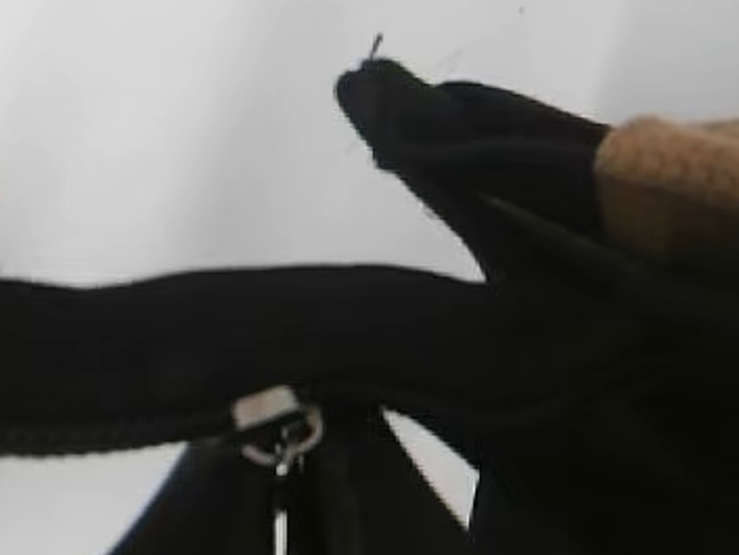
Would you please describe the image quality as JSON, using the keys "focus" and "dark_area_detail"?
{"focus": "soft and slightly blurry", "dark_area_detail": "mostly lost"}
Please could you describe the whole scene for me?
A black fabric item with a zip stretches across the view in front of a plain, pale background. A metal zip pull hangs near the bottom, and part of the fabric sticks up towards the top with a loose thread at its tip. A tan, textured piece comes in from the right edge beside the fabric.
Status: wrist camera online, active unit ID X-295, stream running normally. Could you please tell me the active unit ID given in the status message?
It is X-295.
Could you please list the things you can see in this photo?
I can see black fabric with a zip and a metal zip pull, a tan piece at the right edge, and a pale background.
Camera-to-silver slider seen at 275,419 range? (Unit: cm)
10.0 centimeters
